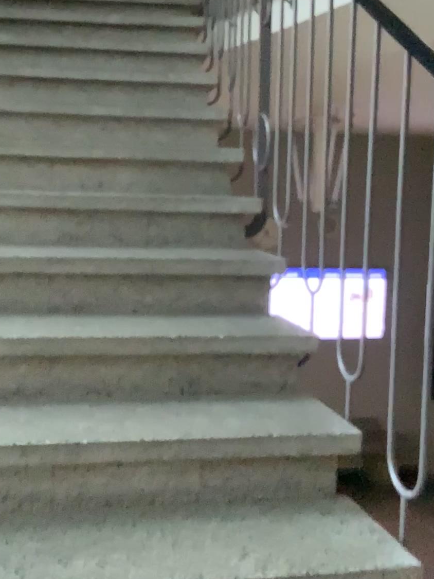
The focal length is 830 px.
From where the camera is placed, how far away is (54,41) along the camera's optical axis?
370cm

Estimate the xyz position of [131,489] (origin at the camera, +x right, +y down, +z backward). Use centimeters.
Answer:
(-18, 41, -171)

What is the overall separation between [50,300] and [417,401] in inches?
40.8

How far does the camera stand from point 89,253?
2372mm

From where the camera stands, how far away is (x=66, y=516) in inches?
64.9

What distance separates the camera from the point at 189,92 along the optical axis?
3396 mm

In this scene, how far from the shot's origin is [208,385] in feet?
6.62

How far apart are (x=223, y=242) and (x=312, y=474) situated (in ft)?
3.00

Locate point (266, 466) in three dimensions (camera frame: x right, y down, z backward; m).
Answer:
(0.11, 0.38, -1.78)

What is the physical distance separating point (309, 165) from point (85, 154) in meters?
1.01

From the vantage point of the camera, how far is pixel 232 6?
2883 millimetres

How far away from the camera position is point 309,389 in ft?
6.64

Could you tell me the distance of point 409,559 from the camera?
61.8 inches

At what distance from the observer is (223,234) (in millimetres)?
2573

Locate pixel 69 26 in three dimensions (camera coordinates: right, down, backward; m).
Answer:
(-0.69, -1.23, -3.85)

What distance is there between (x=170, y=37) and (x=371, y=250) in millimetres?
2340

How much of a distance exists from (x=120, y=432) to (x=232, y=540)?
0.35m
